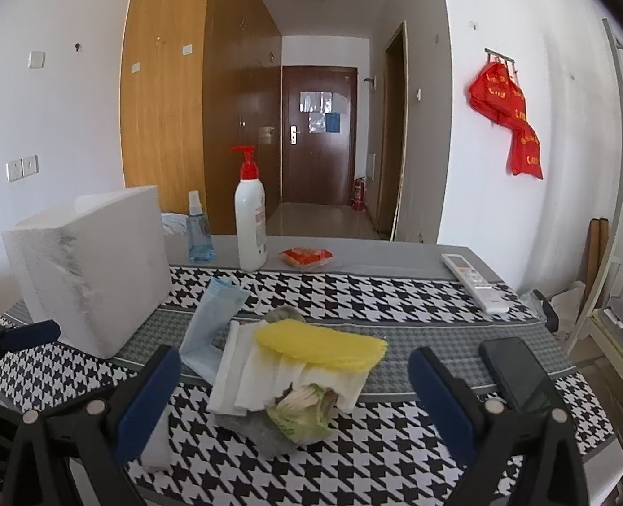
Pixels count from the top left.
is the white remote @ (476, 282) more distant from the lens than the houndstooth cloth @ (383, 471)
Yes
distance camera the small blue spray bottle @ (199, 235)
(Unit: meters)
Close to 0.457 meters.
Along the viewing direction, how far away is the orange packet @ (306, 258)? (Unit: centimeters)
Its depth is about 45.0 centimeters.
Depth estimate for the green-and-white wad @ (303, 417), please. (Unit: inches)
Depth: 6.4 inches.
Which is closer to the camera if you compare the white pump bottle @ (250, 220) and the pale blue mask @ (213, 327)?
The pale blue mask sits closer.
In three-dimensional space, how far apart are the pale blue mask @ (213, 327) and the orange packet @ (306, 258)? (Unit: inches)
Roughly 8.9 inches in a straight line.
